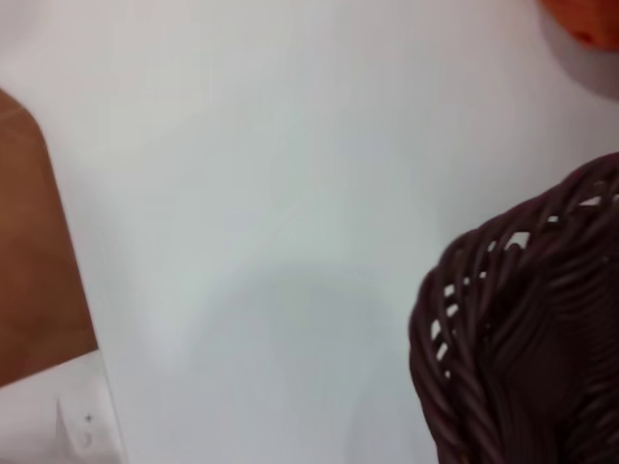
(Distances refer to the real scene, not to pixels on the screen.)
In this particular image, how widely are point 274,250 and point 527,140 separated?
4.11 inches

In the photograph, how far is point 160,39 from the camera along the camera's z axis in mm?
343

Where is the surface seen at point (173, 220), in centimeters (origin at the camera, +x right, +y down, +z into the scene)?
(-5.5, -0.4, 31.7)

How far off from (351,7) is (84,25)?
0.390 ft

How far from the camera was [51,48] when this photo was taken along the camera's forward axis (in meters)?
0.35

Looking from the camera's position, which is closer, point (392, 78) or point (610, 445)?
point (610, 445)

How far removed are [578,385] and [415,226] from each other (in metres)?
0.08

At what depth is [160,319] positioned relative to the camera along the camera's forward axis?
1.004 ft

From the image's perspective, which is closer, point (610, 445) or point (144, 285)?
point (610, 445)

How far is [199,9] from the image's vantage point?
34.4cm

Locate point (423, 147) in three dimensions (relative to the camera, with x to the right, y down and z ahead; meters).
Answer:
(0.044, -0.033, 0.304)

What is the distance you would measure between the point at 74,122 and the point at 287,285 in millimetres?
121

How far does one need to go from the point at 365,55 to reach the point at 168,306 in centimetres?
12.8

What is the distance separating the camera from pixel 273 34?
33.2 cm

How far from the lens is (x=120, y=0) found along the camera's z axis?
0.35 m

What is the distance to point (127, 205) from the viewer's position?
32.3cm

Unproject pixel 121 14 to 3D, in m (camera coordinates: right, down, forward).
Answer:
(-0.083, -0.095, 0.351)

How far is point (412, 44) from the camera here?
31.8 cm

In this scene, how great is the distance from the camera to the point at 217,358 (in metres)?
0.30

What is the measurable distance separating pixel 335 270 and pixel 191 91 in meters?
0.10
